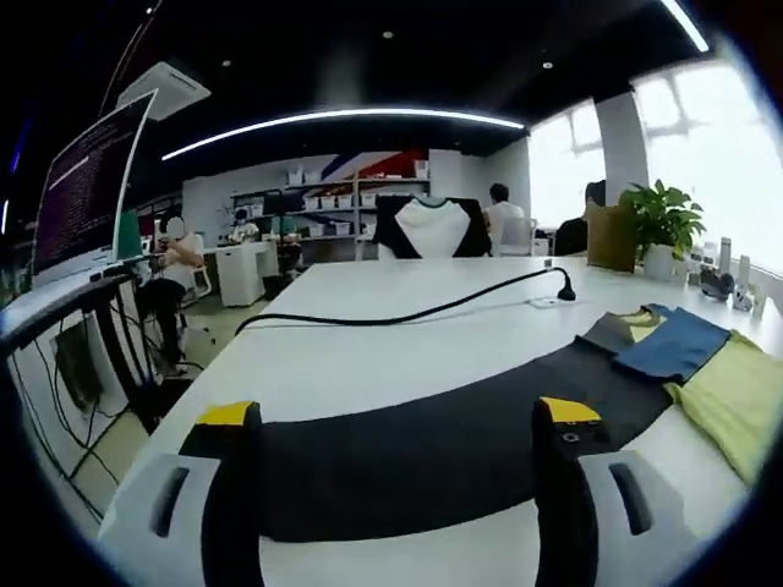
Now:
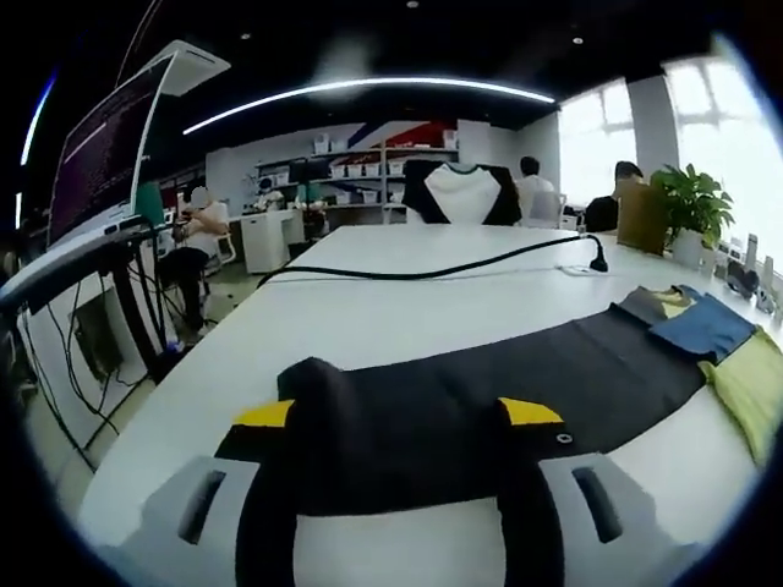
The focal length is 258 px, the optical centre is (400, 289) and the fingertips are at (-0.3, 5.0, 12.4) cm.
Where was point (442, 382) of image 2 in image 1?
[411, 428]
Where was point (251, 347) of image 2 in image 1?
[234, 397]
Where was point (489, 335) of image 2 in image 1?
[456, 380]
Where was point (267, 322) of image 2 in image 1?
[247, 371]
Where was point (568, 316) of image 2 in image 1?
[533, 353]
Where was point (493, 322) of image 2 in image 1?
[462, 364]
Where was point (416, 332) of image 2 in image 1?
[388, 379]
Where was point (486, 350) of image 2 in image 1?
[453, 395]
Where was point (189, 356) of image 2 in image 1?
[179, 403]
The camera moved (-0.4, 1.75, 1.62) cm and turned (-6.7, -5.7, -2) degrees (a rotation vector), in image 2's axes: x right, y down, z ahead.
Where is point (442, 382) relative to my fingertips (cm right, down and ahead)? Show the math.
Same point in image 1: (411, 428)
Lens distortion: too large to triangulate
Depth by eye ≈ 13.8 cm
Right of the camera ≈ 2.4 cm
Down from the camera ≈ 5.3 cm
From the fingertips = (right, down, depth) - fingertips = (2.4, 5.3, 13.8) - (-0.3, 5.0, 12.4) = (2.7, 0.3, 1.4) cm
Would closing now pinch that exact spot? maybe
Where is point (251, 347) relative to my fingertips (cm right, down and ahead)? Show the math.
Same point in image 1: (234, 397)
Lens distortion: too large to triangulate
Depth by eye ≈ 17.1 cm
Right of the camera ≈ -11.4 cm
Down from the camera ≈ 4.5 cm
From the fingertips = (right, down, depth) - fingertips = (-11.4, 4.5, 17.1) - (-0.3, 5.0, 12.4) = (-11.1, -0.5, 4.7) cm
Would closing now pinch that exact spot? no
